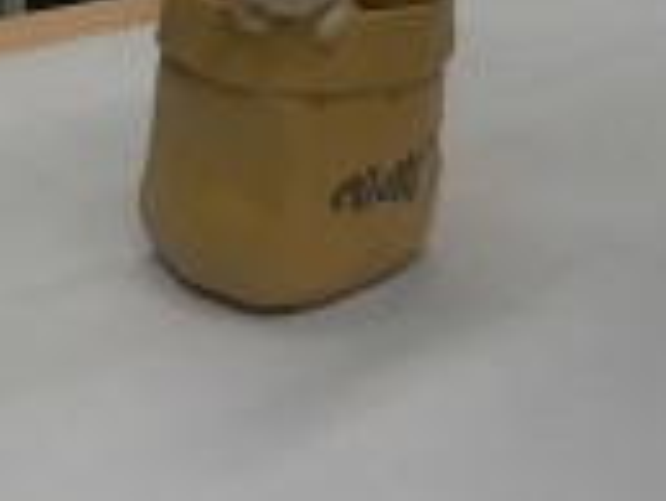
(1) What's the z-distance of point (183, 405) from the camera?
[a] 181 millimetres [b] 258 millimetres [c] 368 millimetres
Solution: [b]
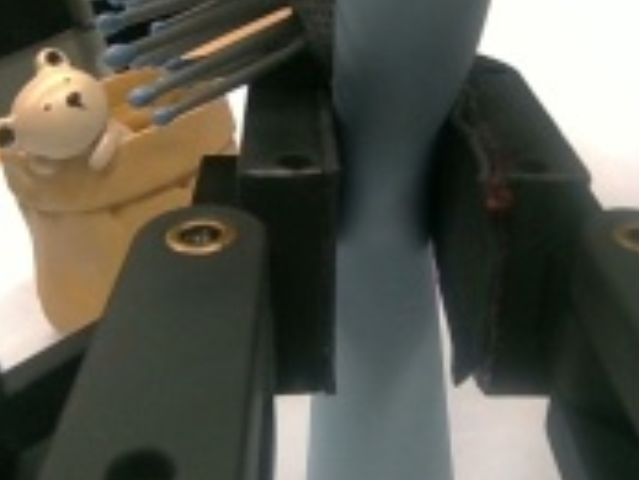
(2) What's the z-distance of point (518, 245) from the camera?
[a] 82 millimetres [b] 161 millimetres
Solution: [a]
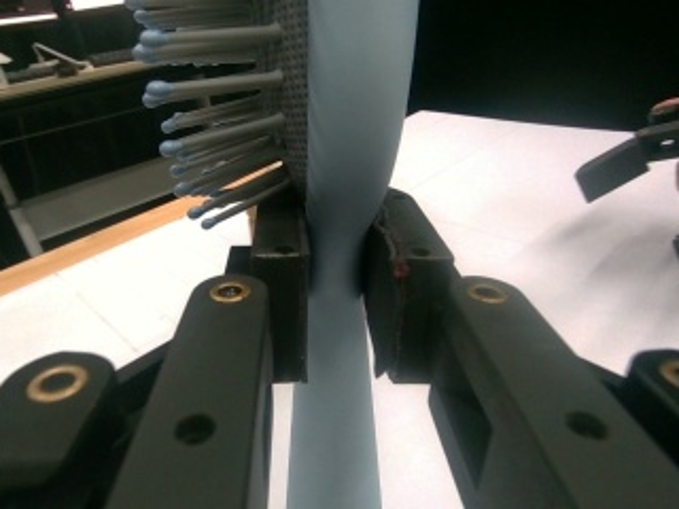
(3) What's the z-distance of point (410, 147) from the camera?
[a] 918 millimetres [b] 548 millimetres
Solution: [b]
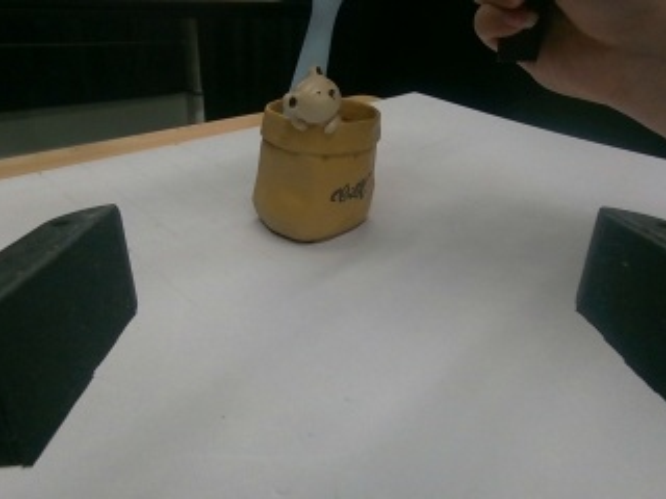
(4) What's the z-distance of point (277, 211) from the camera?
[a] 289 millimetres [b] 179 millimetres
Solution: [a]
